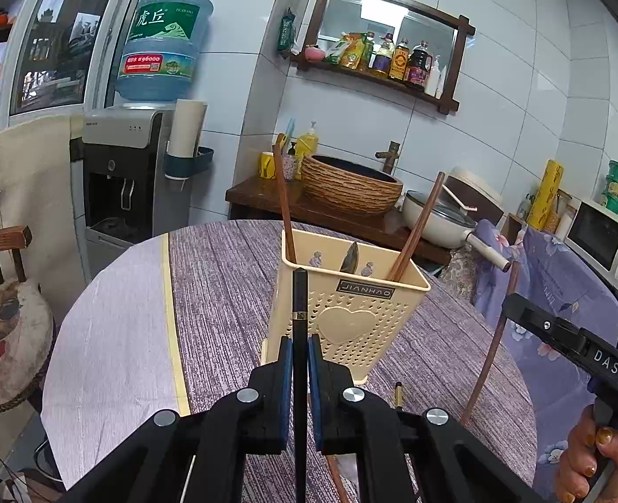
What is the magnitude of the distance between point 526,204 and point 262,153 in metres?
1.349

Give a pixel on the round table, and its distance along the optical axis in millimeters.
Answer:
(228, 295), 391 millimeters

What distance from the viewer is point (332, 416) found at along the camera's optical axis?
0.222 ft

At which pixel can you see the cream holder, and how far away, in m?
[349,313], 0.238 m

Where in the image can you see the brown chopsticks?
[283, 198]

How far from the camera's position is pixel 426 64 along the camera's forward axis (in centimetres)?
86.6

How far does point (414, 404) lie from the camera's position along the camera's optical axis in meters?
0.286

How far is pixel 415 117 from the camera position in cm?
106.8

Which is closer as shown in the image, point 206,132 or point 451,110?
point 206,132

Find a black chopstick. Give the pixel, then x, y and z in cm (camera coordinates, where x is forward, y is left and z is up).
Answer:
[299,295], at (11.2, 0.4, -1.9)

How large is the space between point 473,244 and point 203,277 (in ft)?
2.618

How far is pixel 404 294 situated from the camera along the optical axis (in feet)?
0.764

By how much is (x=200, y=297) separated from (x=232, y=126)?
2.216 feet

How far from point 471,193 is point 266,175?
33.71 inches

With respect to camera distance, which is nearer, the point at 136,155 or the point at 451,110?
the point at 136,155

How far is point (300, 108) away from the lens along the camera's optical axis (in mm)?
1125

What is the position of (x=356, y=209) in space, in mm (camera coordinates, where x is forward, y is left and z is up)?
(885, -158, 139)

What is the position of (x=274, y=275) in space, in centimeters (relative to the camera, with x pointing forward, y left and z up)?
(47.1, 6.0, -4.3)

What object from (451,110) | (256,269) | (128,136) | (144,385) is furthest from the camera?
(451,110)

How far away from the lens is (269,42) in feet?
2.395

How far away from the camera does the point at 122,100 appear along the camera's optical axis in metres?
0.660
